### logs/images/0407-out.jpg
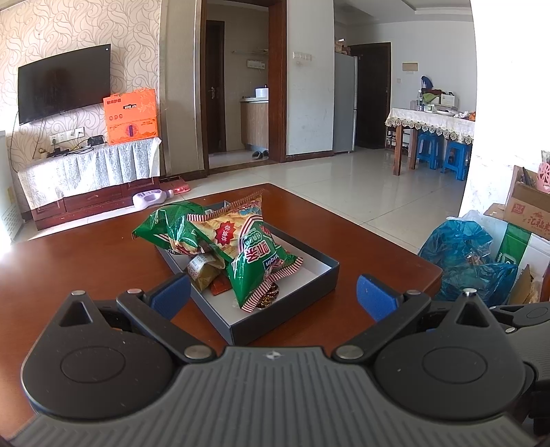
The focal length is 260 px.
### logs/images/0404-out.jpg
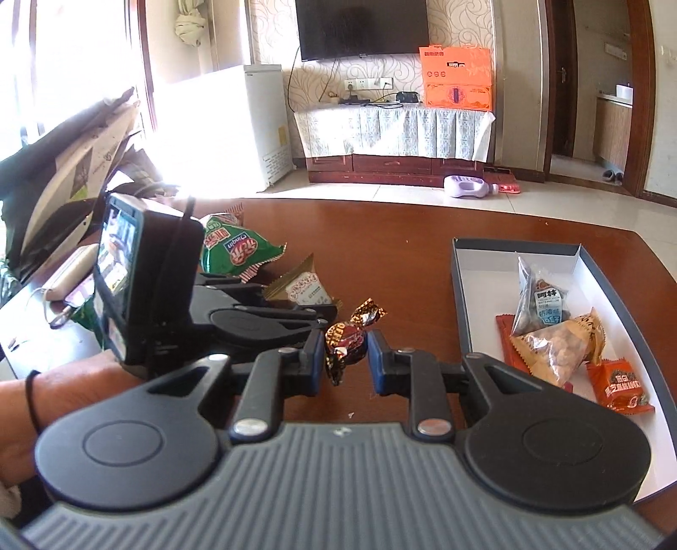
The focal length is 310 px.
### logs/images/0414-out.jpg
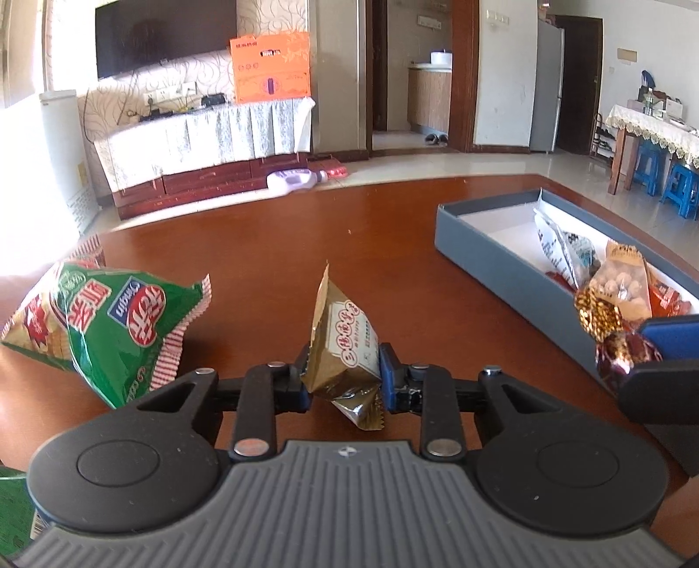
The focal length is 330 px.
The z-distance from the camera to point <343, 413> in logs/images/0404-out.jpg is 8.3 inches.
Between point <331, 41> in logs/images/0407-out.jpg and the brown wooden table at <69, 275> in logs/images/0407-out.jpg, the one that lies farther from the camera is point <331, 41> in logs/images/0407-out.jpg.
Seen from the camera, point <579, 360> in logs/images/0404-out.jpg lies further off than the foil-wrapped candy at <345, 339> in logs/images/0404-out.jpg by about 1.7 inches.
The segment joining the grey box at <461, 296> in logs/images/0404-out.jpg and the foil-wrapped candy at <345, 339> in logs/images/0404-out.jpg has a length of 6.4 inches.
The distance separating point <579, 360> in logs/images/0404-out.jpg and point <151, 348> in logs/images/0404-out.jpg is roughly 10.6 inches.
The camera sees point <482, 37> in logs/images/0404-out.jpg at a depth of 61.4 inches.
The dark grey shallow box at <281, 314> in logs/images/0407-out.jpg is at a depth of 11.9 inches.
